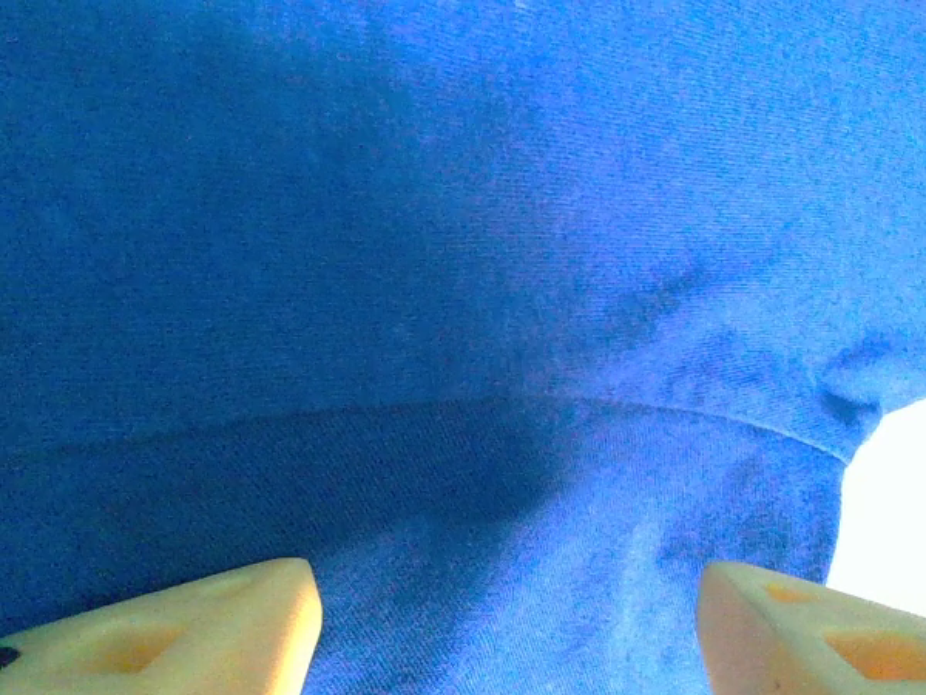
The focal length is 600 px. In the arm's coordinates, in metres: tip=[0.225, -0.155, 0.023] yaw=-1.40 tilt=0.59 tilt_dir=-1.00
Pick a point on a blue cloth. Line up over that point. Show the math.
Blue cloth: at (505, 312)
Where the gripper would land: (467, 556)
Offset right in the picture ≈ 0.009 m
Offset up in the picture ≈ 0.041 m
Picture right, in the arm's axes = (cos(yaw), sin(yaw)) = (cos(-1.40), sin(-1.40)) = (0.170, -0.985)
Picture up, in the arm's axes = (-sin(yaw), cos(yaw)) = (0.985, 0.170)
Move = offset right * picture right + offset up * picture up = 0.009 * (0.170, -0.985) + 0.041 * (0.985, 0.170) = (0.042, -0.002) m
New position = tip + move = (0.225, -0.155) + (0.042, -0.002) = (0.267, -0.157) m
Length of the move = sqrt(0.042^2 + (-0.002)^2) = 0.042 m
Already lined up (within 0.02 m)? 0.042 >= 0.02, so no
